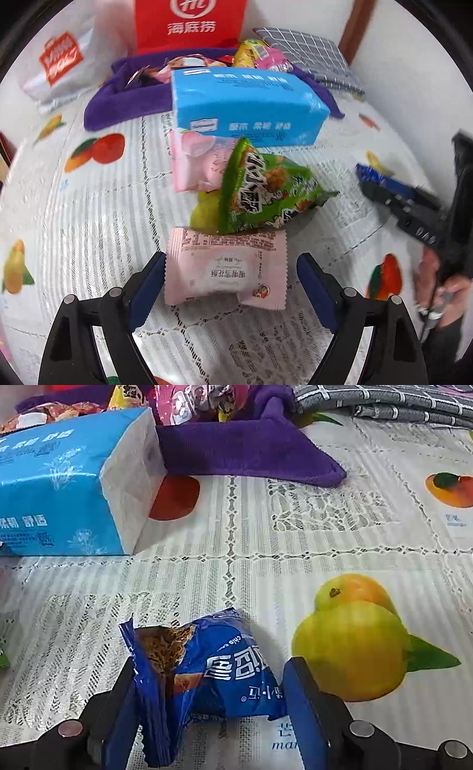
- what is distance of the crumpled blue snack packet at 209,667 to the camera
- approx. 108 millimeters
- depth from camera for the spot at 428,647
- approx. 128 millimeters
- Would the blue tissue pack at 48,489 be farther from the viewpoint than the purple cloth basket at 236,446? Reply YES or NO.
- NO
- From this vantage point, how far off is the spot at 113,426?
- approx. 167 millimeters
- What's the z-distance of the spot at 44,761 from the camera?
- approx. 57 millimeters
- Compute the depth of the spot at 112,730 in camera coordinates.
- approx. 73 millimeters
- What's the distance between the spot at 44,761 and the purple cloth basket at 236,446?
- approx. 207 millimeters
